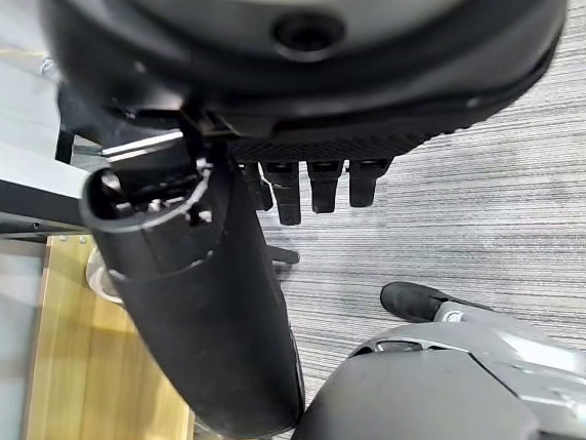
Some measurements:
Q1. Which is closest to the camera between point (x=101, y=142) and point (x=16, y=284)?
A1. Comparing how far point (x=101, y=142) and point (x=16, y=284) are from the camera, the nearer is point (x=101, y=142).

Q2. Order point (x=583, y=289) and point (x=226, y=303) by distance to the camera: which is closest?
A2. Looking at point (x=583, y=289) and point (x=226, y=303), the camera sits closer to point (x=226, y=303).

Q3. Given point (x=109, y=117) and point (x=136, y=360), return the one closer to the camera.
A3. In the depth comparison of point (x=109, y=117) and point (x=136, y=360), the closer one is point (x=109, y=117).

Q4. Can you tell how far point (x=214, y=340) is from the camera?
A4. In camera coordinates, point (x=214, y=340) has a depth of 63 millimetres.

